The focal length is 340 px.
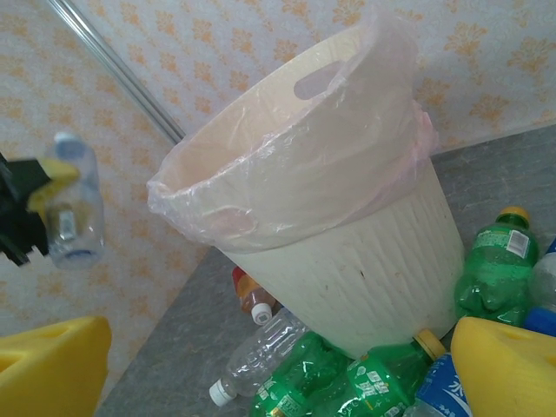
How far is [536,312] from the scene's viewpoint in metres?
0.30

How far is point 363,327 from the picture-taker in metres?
0.34

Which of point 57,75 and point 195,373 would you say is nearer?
point 195,373

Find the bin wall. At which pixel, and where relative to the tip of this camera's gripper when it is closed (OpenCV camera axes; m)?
(365, 261), offset (0.071, 0.013, 0.196)

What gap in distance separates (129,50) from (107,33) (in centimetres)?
6.1

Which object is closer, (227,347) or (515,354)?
(515,354)

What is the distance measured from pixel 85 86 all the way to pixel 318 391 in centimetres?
82.9

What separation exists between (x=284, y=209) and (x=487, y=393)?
0.18m

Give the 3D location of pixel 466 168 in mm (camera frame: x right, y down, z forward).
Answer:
(297, -59, 544)

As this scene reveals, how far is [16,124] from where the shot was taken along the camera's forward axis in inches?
27.31

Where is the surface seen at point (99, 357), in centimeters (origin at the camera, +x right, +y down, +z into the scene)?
(-4.8, 4.0, 8.8)

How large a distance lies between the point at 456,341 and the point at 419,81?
23.15 inches

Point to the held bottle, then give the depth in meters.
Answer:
(74,204), 0.358 meters

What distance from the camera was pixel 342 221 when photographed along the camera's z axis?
0.26 m

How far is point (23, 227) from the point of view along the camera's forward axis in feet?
1.14

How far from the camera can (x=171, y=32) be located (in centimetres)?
73.3

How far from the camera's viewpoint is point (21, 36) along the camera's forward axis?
72.3 cm

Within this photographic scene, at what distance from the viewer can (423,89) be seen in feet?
1.95

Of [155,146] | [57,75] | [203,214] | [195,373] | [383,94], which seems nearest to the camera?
[383,94]
